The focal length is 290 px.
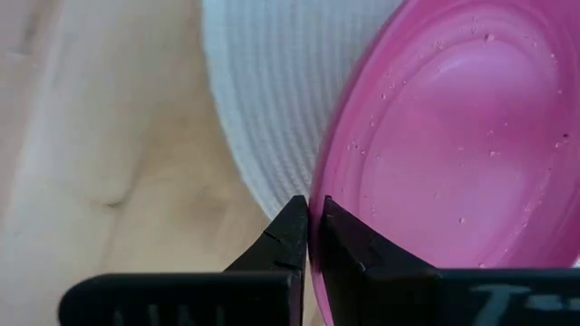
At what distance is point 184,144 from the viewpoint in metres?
0.131

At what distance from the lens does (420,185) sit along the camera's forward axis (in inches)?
5.69

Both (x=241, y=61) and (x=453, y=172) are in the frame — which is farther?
(x=453, y=172)

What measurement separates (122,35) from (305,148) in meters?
0.089

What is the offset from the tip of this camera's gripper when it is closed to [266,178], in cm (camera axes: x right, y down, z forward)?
(-2.2, -1.1, 3.1)

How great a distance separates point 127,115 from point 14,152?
0.154 ft

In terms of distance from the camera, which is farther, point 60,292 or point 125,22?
point 60,292

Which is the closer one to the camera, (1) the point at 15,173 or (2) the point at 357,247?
(2) the point at 357,247

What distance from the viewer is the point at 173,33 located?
4.70 inches

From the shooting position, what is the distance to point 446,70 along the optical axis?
0.134m

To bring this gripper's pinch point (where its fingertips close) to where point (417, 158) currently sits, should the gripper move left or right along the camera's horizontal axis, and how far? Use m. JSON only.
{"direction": "right", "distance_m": 0.050}

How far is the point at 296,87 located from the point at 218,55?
0.036m

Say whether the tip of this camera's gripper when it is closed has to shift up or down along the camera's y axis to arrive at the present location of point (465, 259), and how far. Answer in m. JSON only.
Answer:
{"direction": "down", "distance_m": 0.035}

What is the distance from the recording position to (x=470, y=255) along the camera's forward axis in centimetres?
16.3

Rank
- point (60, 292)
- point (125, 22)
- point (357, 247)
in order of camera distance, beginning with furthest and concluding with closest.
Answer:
point (60, 292)
point (125, 22)
point (357, 247)

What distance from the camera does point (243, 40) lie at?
0.125 metres

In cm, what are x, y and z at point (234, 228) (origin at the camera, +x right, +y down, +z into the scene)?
(-2.8, 3.2, 14.5)

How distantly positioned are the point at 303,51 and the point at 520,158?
0.133m

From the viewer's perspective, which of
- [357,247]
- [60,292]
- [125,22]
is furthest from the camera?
[60,292]

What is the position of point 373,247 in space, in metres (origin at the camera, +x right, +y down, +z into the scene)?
(0.019, 0.020, 0.068)

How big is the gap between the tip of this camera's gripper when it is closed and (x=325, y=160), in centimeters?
2.1

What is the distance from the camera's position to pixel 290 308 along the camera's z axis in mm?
36

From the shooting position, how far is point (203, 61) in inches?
4.88

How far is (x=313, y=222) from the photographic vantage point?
0.316ft

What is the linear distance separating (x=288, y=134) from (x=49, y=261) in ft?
0.406

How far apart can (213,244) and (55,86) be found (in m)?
0.094

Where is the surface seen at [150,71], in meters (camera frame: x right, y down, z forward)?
(-0.058, -0.038, 0.121)
